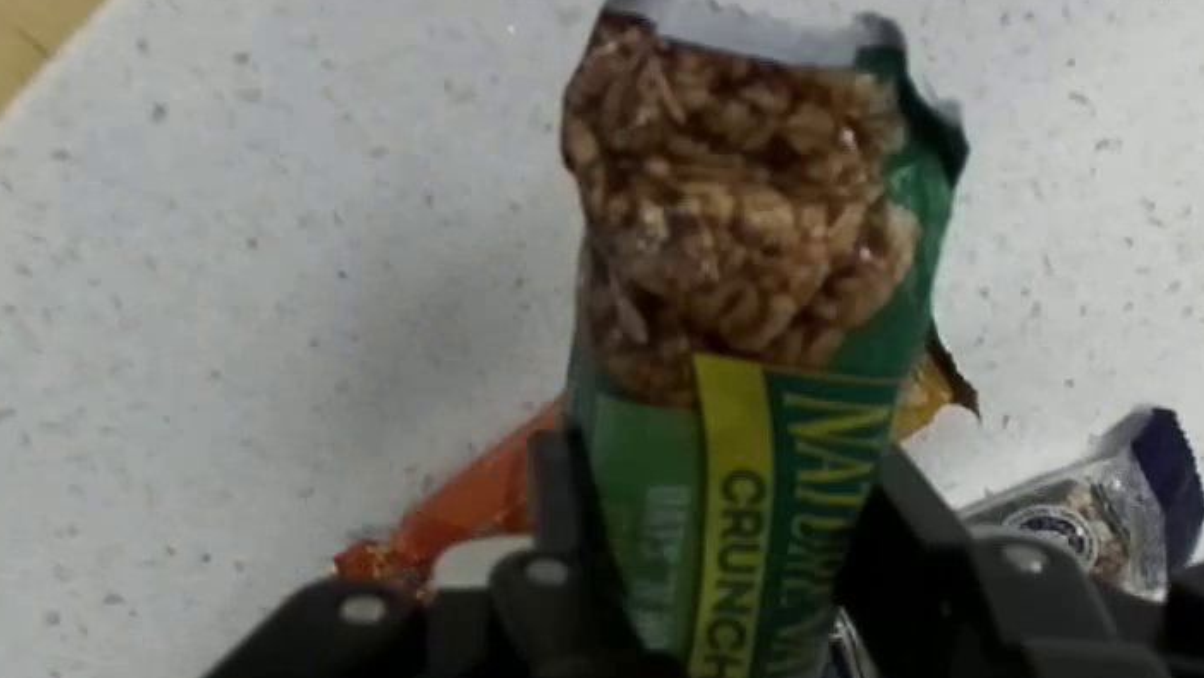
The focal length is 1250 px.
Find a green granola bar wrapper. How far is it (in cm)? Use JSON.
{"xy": [765, 153], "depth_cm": 12.6}
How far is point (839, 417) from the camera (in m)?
0.136
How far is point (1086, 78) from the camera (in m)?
0.236
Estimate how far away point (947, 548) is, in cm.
12.9
